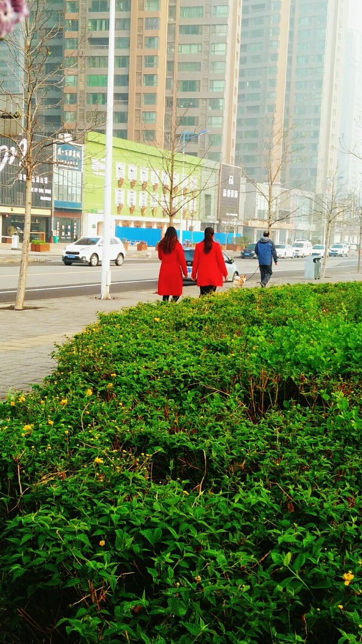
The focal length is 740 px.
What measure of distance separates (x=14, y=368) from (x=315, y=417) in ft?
19.0

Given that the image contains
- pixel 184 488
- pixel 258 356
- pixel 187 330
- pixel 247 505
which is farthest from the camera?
pixel 187 330

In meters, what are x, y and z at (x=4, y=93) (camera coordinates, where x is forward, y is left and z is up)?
(15.72, 3.78, 4.91)

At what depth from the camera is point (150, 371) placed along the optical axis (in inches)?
180

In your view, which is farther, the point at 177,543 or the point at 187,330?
the point at 187,330

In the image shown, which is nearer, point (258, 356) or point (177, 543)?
point (177, 543)

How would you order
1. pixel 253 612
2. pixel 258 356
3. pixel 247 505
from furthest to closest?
pixel 258 356 → pixel 247 505 → pixel 253 612

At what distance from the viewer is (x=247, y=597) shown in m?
1.99

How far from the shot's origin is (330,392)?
14.3 ft

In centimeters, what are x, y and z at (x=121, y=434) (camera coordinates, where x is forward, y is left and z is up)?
(339, 27, -52)

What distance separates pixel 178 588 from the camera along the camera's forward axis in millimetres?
2021

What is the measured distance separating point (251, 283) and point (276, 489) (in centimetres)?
2766

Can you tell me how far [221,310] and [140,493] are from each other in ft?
17.7

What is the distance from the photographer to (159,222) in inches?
2917

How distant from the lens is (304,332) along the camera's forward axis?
234 inches

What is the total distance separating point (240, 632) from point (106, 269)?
16944 millimetres

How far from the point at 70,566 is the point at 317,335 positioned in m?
3.77

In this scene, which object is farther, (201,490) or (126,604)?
(201,490)

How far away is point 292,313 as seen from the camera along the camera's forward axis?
7.53m

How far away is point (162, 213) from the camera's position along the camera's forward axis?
74.2 meters

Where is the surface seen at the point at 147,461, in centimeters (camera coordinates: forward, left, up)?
(311, 14, -59)

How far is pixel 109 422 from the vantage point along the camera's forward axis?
11.5ft

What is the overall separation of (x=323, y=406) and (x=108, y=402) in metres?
1.19
